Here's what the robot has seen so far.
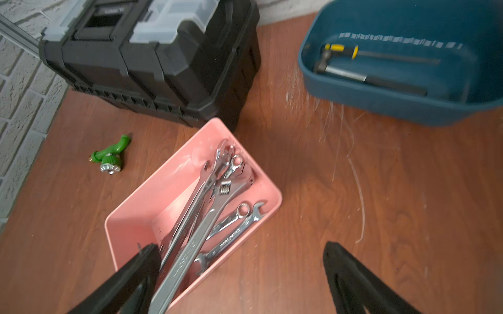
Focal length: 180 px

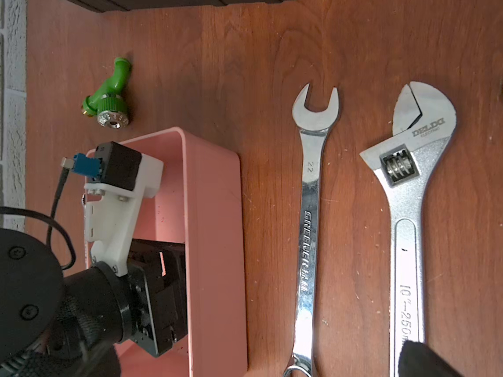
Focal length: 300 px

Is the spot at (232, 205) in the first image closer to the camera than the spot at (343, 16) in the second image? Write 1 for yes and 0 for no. 0
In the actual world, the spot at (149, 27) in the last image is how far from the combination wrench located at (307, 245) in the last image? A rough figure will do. Approx. 33 centimeters.
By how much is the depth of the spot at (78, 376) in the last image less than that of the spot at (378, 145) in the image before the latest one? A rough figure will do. 19 centimeters.
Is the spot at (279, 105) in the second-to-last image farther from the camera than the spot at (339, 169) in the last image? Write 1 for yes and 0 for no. 1
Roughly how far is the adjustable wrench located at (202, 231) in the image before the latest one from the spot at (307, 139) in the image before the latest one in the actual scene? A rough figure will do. Approx. 22 centimeters.
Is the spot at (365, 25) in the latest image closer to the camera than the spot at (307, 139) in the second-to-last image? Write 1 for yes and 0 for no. 1
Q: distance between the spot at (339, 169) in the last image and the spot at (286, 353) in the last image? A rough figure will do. Approx. 16 centimeters.
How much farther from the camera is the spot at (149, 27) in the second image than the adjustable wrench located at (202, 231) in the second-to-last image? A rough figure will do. 15 centimeters.
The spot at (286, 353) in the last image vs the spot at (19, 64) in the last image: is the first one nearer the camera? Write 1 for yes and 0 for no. 1
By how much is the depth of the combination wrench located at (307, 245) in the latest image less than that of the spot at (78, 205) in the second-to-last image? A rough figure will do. 17 centimeters.
